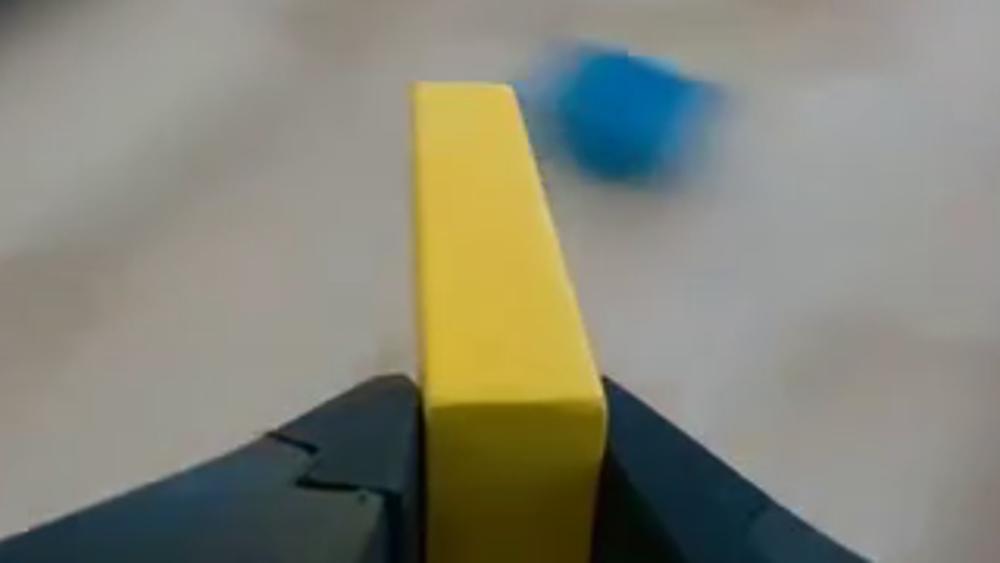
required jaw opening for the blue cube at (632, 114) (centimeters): 4.0
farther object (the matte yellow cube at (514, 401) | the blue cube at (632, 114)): blue cube
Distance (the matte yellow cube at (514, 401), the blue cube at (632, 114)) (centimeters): 21.1
